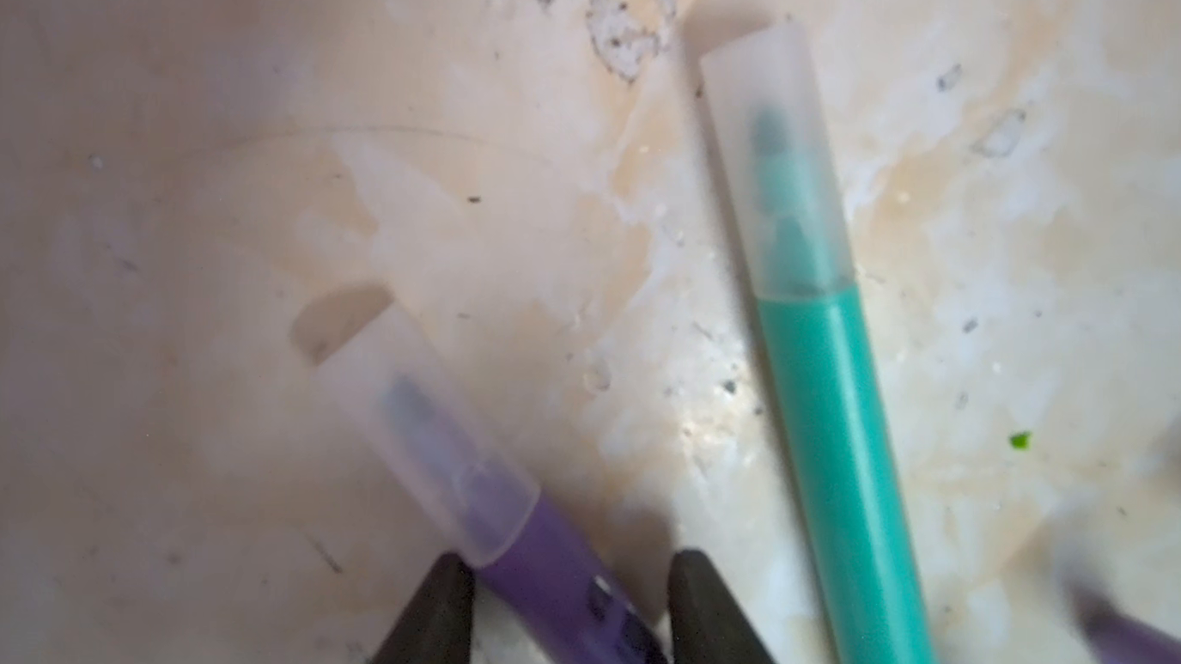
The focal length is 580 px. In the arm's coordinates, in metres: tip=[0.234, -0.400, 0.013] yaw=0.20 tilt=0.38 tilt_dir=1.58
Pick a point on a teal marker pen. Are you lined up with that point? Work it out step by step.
Teal marker pen: at (861, 533)
Where the gripper would land: (569, 586)
Gap right in the picture ≈ 0.044 m
Gap up in the picture ≈ 0.011 m
Picture right, in the arm's axes = (cos(yaw), sin(yaw)) = (cos(0.20), sin(0.20)) = (0.980, 0.199)
Picture up, in the arm's axes = (-sin(yaw), cos(yaw)) = (-0.199, 0.980)
Move = gap right × picture right + gap up × picture up = 0.044 × (0.980, 0.199) + 0.011 × (-0.199, 0.980) = (0.041, 0.020) m
Goal = tip + move = (0.234, -0.400) + (0.041, 0.020) = (0.275, -0.380) m
Distance to move = √(0.041² + 0.020²) = 0.046 m
Lined up (within 0.02 m)? 0.046 ≥ 0.02, so no
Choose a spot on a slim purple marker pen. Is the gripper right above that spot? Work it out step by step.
Slim purple marker pen: at (380, 368)
Where the gripper would land: (569, 586)
Gap right in the picture ≈ -0.030 m
Gap up in the picture ≈ 0.035 m
Picture right, in the arm's axes = (cos(yaw), sin(yaw)) = (cos(0.20), sin(0.20)) = (0.980, 0.199)
Picture up, in the arm's axes = (-sin(yaw), cos(yaw)) = (-0.199, 0.980)
Move = gap right × picture right + gap up × picture up = -0.030 × (0.980, 0.199) + 0.035 × (-0.199, 0.980) = (-0.036, 0.028) m
Goal = tip + move = (0.234, -0.400) + (-0.036, 0.028) = (0.198, -0.372) m
Distance to move = √((-0.036)² + 0.028²) = 0.046 m
Lined up (within 0.02 m)? 0.046 ≥ 0.02, so no
